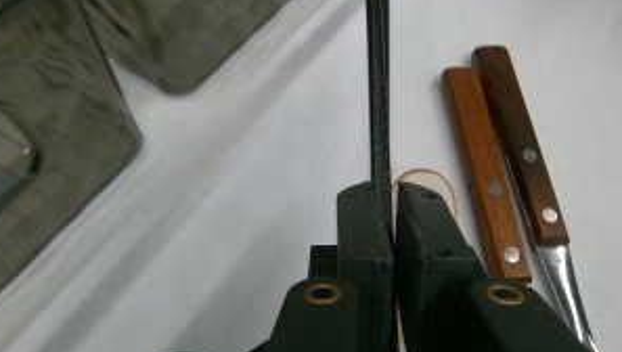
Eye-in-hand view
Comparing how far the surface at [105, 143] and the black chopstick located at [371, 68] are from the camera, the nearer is the black chopstick located at [371, 68].
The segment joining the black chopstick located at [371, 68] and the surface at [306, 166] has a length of 66 millimetres.
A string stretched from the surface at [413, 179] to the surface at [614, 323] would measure 91 millimetres.
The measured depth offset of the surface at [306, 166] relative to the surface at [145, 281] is 25 millimetres.
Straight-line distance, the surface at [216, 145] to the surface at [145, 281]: 58 millimetres.
